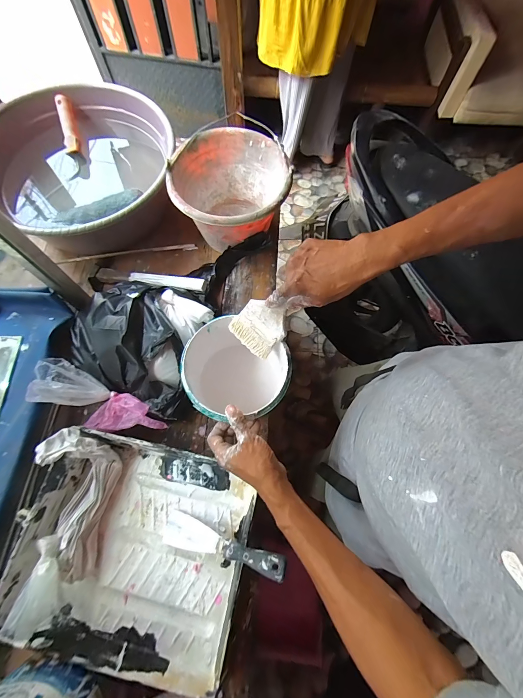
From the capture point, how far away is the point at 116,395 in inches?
20.60

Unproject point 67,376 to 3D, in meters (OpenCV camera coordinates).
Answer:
(-0.346, 0.048, 0.515)

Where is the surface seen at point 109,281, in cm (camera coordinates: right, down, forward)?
(-34.3, -15.4, 65.3)

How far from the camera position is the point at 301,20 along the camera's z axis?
1101mm

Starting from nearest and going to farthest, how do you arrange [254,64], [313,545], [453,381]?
[453,381] → [313,545] → [254,64]

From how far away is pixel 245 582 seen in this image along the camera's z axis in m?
0.503

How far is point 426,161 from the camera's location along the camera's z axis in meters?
0.694

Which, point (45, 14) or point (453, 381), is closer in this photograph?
point (453, 381)

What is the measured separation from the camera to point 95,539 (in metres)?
0.497

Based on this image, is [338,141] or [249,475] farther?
[338,141]

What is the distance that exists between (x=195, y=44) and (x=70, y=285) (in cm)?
154.7

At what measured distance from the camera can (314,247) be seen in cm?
34.4

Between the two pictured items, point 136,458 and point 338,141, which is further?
point 338,141

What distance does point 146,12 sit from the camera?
49.69 inches

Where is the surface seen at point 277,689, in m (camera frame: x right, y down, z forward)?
(0.059, 1.221, 1.037)

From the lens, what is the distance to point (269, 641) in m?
0.979

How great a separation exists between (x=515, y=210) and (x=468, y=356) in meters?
0.150

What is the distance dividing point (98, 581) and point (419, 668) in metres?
0.481

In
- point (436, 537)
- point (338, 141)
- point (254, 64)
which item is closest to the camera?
point (436, 537)

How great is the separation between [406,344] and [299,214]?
42.63 inches

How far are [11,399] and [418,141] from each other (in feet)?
3.506

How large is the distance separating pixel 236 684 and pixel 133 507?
1.034ft

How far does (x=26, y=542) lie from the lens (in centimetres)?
45.5
